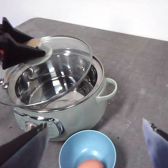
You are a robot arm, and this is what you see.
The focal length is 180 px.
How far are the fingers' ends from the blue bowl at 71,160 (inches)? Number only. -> 11.8
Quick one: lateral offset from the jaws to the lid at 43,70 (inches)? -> 5.8 to the left
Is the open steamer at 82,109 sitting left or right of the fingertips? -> left
